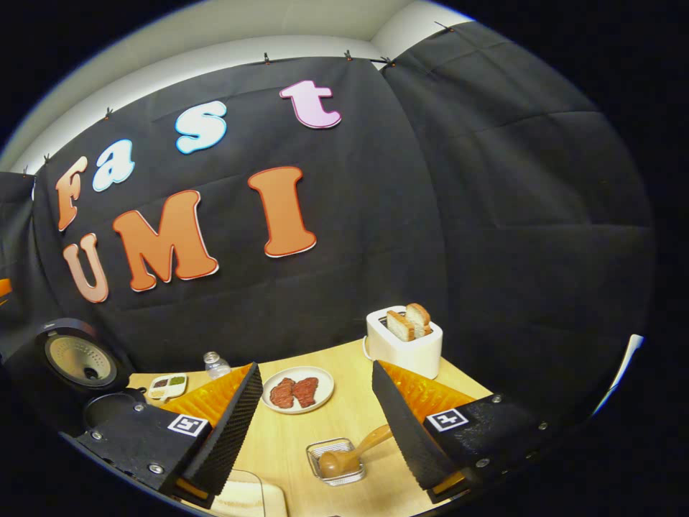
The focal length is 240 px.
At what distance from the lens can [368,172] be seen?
2.425ft

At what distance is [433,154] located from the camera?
29.49 inches

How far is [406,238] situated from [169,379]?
1.035 meters

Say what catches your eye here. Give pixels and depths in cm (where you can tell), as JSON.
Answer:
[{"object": "light-brown wooden spoon", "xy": [353, 454]}, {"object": "pale wooden worktop", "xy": [346, 417], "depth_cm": 38.9}]

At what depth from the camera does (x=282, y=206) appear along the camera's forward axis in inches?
26.56

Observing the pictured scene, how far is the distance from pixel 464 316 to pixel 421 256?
311 mm

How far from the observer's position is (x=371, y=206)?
75.7cm

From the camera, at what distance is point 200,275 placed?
618mm

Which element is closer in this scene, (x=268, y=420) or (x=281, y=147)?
(x=268, y=420)

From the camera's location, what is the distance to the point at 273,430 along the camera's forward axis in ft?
1.163

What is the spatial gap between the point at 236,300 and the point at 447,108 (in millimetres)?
1070

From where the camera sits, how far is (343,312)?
2.572 feet

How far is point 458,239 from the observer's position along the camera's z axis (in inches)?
29.85

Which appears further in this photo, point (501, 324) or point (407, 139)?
point (407, 139)

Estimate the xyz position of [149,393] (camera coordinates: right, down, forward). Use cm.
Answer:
(-62.3, 51.7, 41.9)

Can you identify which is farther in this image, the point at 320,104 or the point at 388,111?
the point at 388,111

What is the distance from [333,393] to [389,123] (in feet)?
3.360

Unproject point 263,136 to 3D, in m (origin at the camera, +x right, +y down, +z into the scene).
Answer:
(-0.249, -0.459, 0.622)
